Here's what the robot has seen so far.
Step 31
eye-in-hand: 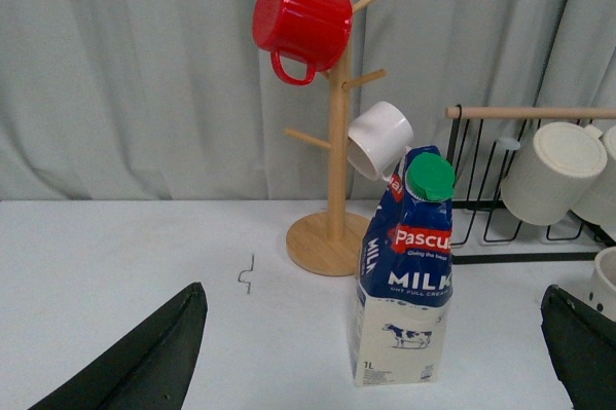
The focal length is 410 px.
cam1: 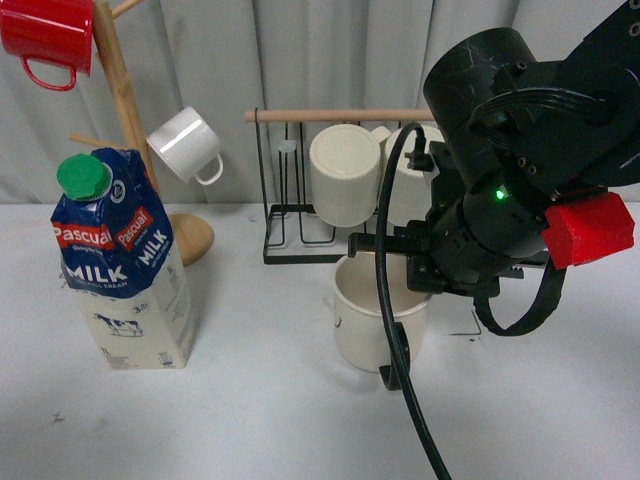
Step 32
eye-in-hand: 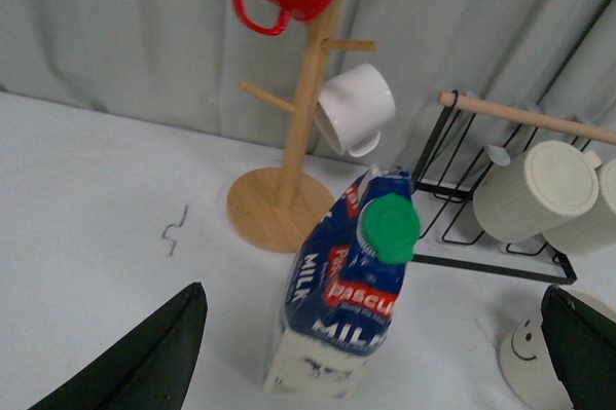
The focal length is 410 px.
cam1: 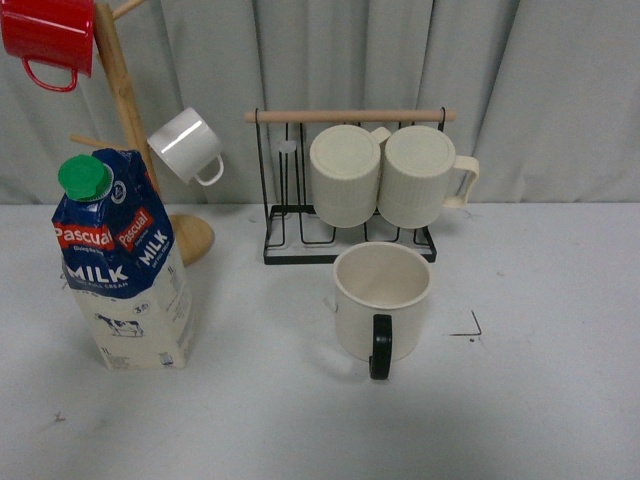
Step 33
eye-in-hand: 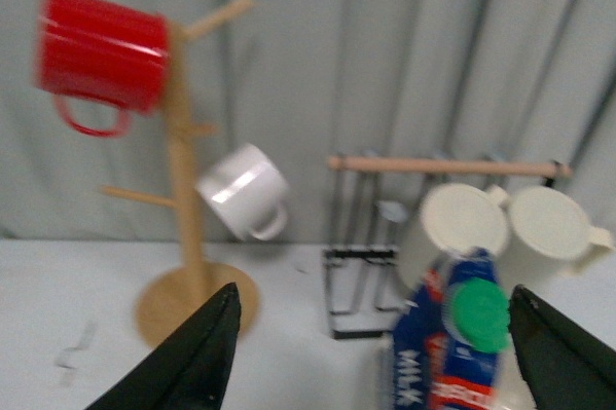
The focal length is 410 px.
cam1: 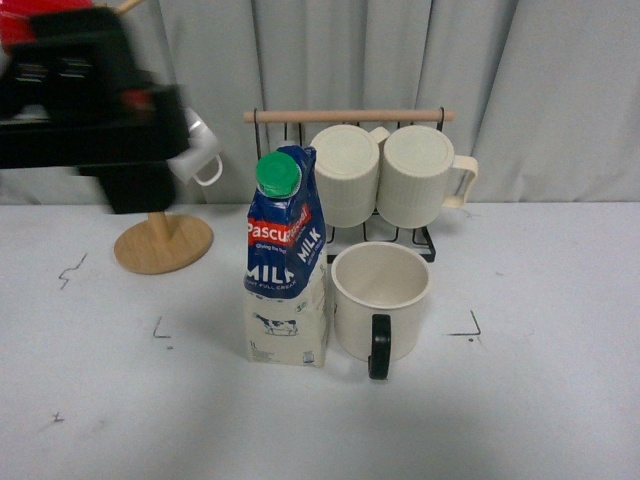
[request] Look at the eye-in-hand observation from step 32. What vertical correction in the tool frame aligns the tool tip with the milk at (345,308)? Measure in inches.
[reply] down: 3.6 in
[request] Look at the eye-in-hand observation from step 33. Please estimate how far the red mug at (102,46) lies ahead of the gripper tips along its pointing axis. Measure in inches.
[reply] 7.3 in
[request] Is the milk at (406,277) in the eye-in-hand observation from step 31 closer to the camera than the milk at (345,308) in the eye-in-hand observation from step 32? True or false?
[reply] false
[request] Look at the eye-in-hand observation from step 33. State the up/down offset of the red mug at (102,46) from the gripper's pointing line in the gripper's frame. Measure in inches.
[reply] up: 1.1 in
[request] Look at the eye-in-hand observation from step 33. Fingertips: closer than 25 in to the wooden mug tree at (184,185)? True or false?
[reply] true
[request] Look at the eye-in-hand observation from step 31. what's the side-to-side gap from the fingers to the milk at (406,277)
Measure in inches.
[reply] right: 1.7 in
